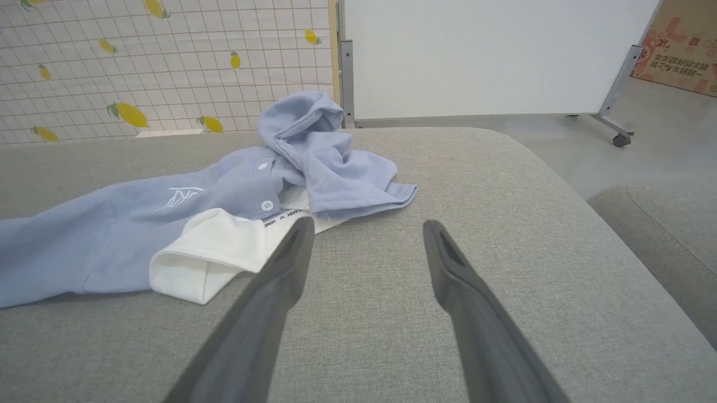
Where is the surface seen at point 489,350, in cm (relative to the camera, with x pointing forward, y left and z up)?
(6.1, -2.9, -3.3)

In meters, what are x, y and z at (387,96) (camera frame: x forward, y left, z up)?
(1.118, -0.118, 0.424)

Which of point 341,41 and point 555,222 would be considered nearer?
point 555,222

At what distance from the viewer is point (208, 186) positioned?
0.298m

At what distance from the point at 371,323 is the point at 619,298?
22.1 centimetres

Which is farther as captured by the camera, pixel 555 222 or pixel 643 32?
pixel 643 32

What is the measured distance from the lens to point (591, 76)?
1128mm

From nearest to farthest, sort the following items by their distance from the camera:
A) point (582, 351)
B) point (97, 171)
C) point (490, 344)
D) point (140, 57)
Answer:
point (490, 344) < point (582, 351) < point (97, 171) < point (140, 57)

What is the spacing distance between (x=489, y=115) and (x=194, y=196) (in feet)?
4.171

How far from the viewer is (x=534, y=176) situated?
378 mm

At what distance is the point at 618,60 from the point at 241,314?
1.621 m

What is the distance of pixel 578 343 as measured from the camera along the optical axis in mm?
204

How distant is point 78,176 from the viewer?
0.348 m

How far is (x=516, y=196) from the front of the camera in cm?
33.5

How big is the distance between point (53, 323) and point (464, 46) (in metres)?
1.233

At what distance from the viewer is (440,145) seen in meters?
0.431

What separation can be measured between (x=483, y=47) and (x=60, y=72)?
1.412 m

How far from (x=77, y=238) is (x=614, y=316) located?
0.494 meters

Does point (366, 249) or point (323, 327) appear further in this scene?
point (366, 249)

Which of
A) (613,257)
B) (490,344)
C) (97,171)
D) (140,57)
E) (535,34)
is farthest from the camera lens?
(535,34)

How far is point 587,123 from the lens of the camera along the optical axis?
129.4 cm

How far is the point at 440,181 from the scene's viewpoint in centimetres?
34.9

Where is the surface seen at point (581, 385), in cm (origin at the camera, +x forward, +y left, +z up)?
(18.3, -15.4, -12.8)
